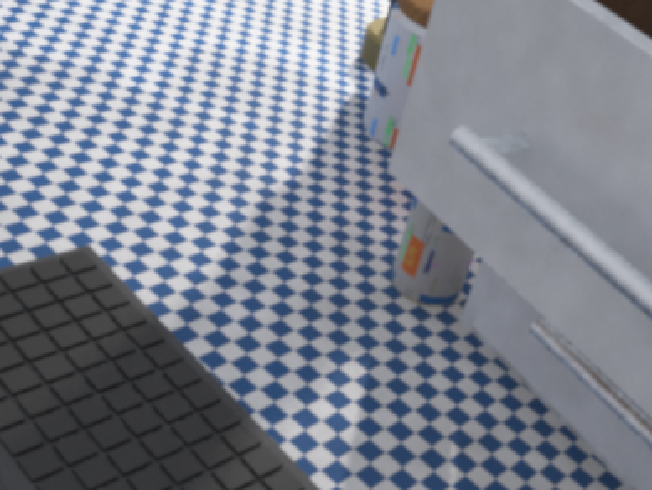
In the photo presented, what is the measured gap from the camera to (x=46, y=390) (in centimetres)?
53.3

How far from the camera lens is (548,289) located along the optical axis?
16.56 inches

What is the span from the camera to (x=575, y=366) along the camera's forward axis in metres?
0.530

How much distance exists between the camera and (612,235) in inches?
15.14

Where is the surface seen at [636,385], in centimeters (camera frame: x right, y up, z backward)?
(13.1, -5.9, -38.8)

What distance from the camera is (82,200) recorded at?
0.705 m

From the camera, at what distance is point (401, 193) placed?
0.801 meters

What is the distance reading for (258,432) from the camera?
540mm

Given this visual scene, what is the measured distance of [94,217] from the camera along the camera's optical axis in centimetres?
69.2

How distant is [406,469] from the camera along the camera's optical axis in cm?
55.5
